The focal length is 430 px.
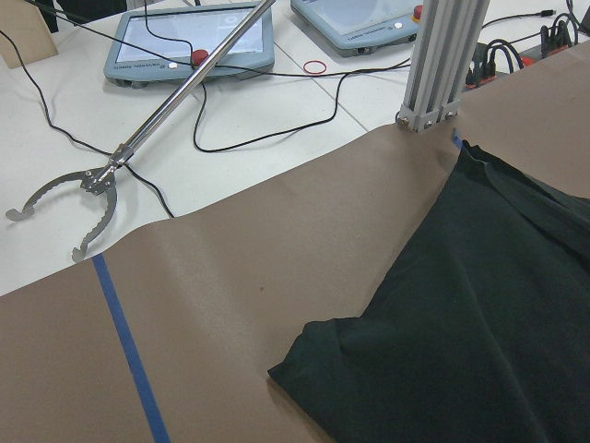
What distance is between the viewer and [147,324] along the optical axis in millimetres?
368

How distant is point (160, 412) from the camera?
32.5 cm

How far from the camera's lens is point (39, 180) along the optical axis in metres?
0.625

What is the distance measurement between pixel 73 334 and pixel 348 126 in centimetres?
48.1

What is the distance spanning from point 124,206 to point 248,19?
39.9cm

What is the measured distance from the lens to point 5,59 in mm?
792

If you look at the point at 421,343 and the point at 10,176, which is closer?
the point at 421,343

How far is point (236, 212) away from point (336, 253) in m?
0.112

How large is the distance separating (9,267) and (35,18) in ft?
1.649

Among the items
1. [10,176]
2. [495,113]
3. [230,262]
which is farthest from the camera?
[10,176]

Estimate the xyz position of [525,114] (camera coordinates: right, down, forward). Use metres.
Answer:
(0.278, -0.132, 0.517)

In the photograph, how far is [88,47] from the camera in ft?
2.763

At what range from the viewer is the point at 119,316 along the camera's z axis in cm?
37.3

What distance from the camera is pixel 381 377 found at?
330mm

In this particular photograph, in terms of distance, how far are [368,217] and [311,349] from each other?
0.490 ft

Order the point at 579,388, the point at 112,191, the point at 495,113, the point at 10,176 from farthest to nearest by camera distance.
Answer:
the point at 10,176, the point at 112,191, the point at 495,113, the point at 579,388

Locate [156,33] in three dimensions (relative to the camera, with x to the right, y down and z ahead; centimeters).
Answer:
(-26.2, -35.8, 80.6)

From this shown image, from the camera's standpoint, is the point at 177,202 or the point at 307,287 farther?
the point at 177,202

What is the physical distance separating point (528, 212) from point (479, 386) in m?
0.188

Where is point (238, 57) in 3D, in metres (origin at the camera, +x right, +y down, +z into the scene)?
(-0.099, -0.287, 0.741)

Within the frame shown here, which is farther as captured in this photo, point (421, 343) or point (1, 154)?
point (1, 154)

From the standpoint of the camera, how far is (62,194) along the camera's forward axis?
23.81 inches

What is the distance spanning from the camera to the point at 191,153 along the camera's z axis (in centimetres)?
64.9
